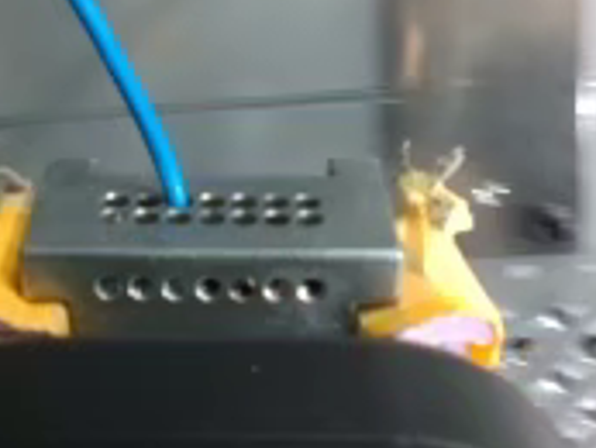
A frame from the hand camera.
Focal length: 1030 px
Query: Of point x=39, y=432 and the connector near x=204, y=239, which has the smaller depth?
Result: Point x=39, y=432.
Query: Estimate how far from the lens point x=470, y=315 is.
Result: 122 millimeters.
Query: By how much does the camera's distance to point x=535, y=8 exceed its distance to point x=43, y=356?
Result: 197 millimeters.
Query: Distance to point x=235, y=253 exceeds distance to point x=273, y=429 by how much?
Result: 37 millimeters.
